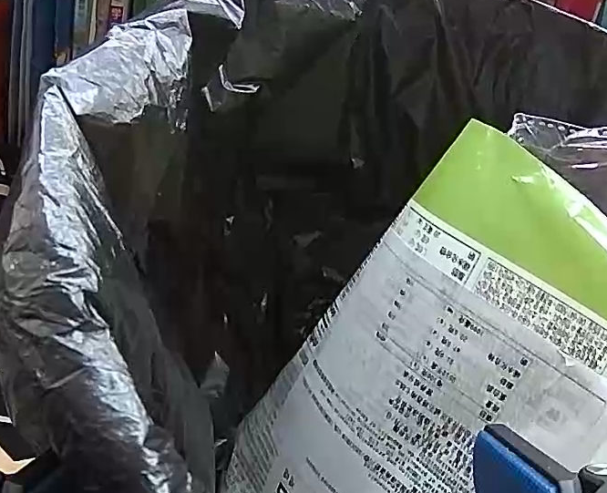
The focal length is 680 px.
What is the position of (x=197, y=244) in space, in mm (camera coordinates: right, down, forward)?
(-37, -1, 232)

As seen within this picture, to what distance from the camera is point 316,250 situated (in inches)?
12.00

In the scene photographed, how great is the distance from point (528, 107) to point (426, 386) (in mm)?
149

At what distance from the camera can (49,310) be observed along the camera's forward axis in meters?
0.089

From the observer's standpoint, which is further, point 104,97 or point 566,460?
point 566,460

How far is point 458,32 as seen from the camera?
270mm

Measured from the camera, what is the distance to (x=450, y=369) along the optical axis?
184 mm

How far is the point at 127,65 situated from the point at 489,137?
0.353 feet

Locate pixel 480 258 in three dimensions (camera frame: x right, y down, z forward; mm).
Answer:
(49, 3, 185)

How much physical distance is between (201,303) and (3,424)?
0.484ft

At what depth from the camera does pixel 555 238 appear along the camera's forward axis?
0.581 feet

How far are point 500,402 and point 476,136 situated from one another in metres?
0.078

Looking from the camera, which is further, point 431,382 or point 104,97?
point 431,382

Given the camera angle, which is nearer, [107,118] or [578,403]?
[107,118]

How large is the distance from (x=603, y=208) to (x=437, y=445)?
0.087m

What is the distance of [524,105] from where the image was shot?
10.97 inches

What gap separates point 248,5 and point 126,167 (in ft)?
0.303

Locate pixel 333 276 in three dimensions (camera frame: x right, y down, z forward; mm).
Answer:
(13, 13, 306)

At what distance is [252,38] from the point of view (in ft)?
0.687

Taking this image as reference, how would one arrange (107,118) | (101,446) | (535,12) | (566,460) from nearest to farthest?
(101,446) < (107,118) < (566,460) < (535,12)

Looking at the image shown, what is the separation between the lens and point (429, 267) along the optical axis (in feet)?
0.639

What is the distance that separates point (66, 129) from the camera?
110 mm

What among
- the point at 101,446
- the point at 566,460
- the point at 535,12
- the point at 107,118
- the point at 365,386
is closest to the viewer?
the point at 101,446
